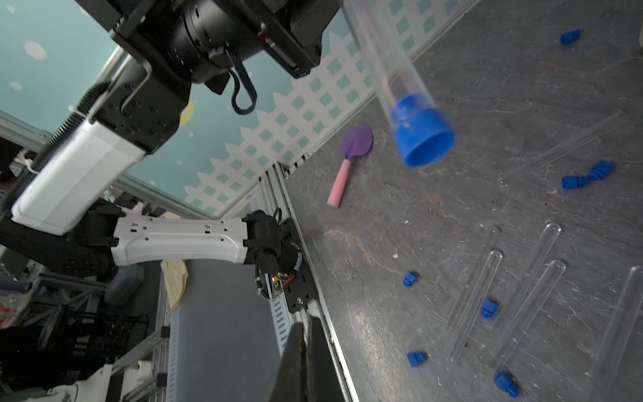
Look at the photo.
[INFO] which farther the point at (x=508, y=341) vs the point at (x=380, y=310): point at (x=380, y=310)
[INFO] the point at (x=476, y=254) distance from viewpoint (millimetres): 375
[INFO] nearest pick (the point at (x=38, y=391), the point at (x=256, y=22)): point at (x=256, y=22)
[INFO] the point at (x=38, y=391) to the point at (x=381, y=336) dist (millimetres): 956
